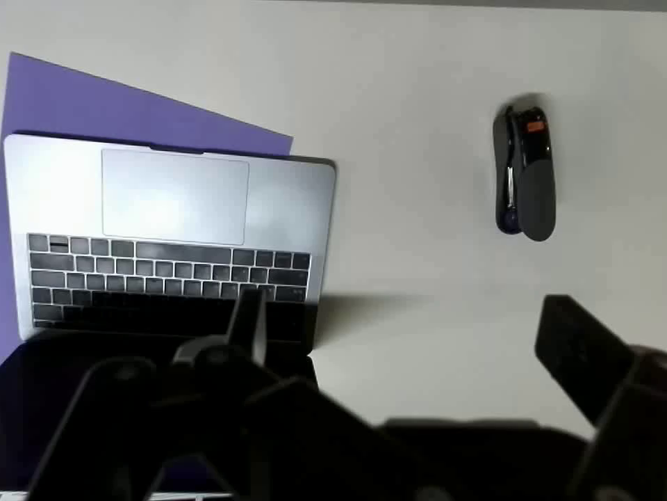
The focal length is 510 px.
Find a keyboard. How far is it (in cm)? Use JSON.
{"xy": [92, 272], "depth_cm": 50.8}
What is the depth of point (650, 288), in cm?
60.0
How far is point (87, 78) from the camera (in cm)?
45.5
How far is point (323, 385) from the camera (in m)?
0.59
